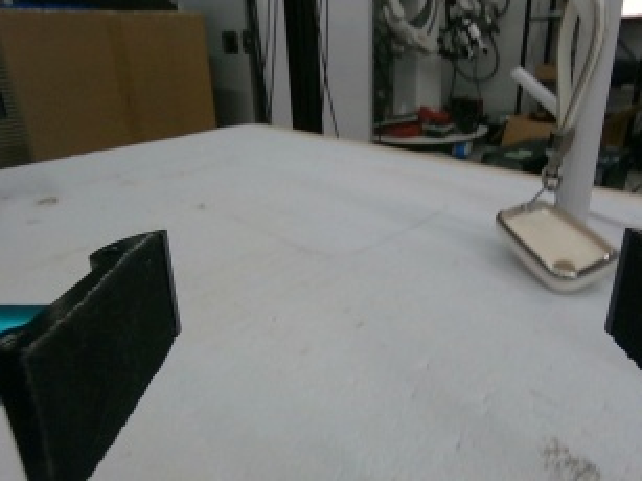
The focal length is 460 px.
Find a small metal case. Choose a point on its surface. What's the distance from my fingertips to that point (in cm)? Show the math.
Where the fingertips would meet: pixel (378, 256), depth: about 11.2 cm
Small metal case: pixel (565, 256), depth: about 26.5 cm
Ahead = object depth - fingertip depth = 26.5 - 11.2 = 15.3 cm
Right of the fingertips: about 12.2 cm
Down from the fingertips: about 0.9 cm
Distance = sqrt(ahead^2 + right^2 + down^2) = sqrt(15.3^2 + 12.2^2 + 0.9^2) = 19.6 cm
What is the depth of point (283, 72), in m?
1.474
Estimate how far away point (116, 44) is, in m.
1.773
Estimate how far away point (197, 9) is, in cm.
225.0
